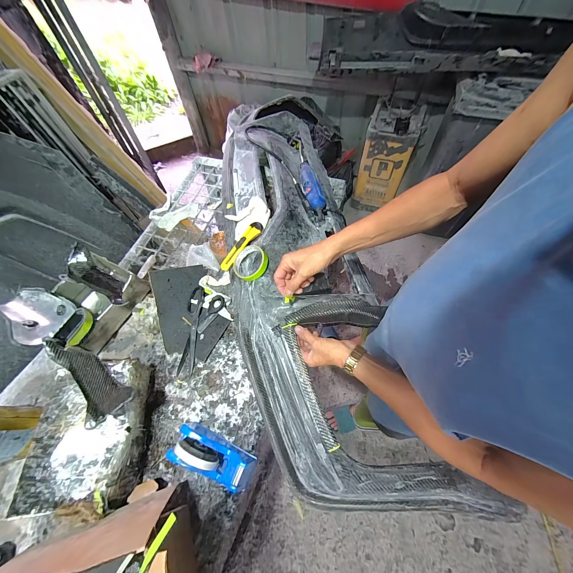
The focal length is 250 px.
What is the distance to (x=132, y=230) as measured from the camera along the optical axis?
4.308 ft

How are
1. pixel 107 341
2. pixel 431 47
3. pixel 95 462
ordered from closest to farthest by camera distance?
1. pixel 95 462
2. pixel 107 341
3. pixel 431 47

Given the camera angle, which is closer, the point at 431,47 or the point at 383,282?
the point at 431,47

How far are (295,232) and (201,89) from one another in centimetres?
224.5

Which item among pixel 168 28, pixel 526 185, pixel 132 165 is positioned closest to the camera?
pixel 526 185

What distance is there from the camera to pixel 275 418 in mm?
505

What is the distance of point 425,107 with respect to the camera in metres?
1.44

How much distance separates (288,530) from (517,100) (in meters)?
2.02

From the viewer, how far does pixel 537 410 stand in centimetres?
17.9

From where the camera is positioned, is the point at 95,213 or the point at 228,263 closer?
the point at 228,263

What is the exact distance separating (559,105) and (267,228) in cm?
48.5

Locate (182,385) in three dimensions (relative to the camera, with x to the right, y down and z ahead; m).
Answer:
(-0.254, 0.242, 0.597)

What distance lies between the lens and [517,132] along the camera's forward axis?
271 mm

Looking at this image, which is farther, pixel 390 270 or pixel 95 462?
pixel 390 270

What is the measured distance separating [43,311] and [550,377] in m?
0.89

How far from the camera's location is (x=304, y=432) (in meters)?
0.45

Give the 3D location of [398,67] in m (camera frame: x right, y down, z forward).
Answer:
(0.492, -0.966, 1.083)

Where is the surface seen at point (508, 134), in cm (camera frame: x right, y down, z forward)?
(25.4, -17.5, 28.2)

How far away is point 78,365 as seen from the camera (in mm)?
506

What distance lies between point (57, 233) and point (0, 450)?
975 mm

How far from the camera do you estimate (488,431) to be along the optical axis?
0.20m

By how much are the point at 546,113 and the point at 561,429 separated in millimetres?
283

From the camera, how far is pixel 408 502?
1.397 feet
